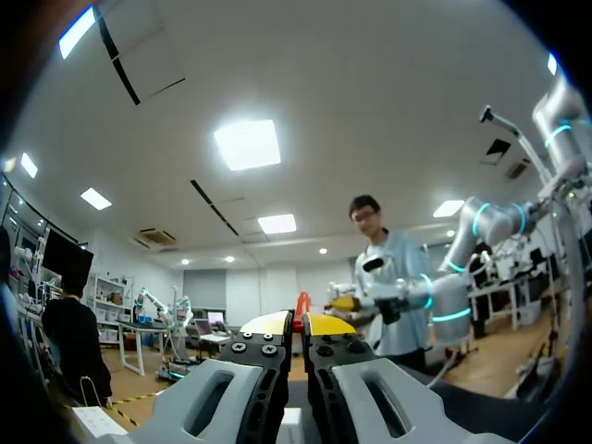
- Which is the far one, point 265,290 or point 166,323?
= point 265,290
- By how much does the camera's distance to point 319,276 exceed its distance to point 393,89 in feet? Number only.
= 12.2
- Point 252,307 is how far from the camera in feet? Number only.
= 16.0
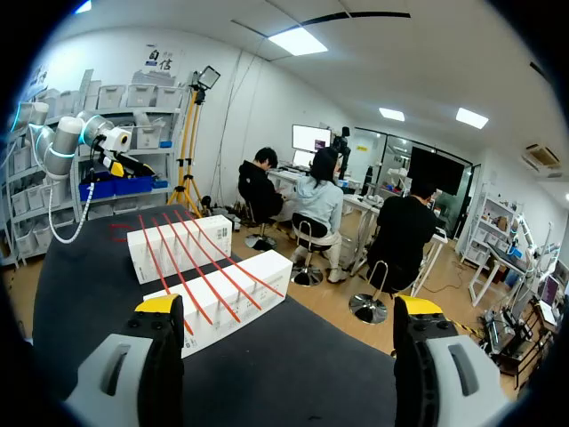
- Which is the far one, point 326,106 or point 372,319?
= point 326,106
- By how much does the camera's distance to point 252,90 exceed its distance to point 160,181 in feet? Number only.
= 2.7
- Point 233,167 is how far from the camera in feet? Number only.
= 9.2
